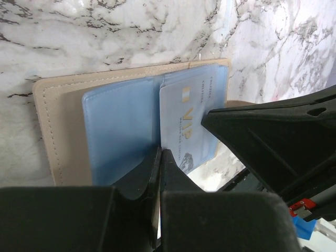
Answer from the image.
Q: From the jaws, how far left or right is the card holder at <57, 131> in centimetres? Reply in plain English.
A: The horizontal offset in the image from the tool tip to the card holder at <57, 131> is 4.7 cm to the left.
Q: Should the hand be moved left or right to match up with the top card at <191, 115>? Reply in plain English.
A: Aligning the TCP with the top card at <191, 115> requires a shift to the right.
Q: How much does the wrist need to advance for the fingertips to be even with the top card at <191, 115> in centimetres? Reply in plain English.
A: The remaining forward travel before the fingers are even with the top card at <191, 115> is 3.0 cm.
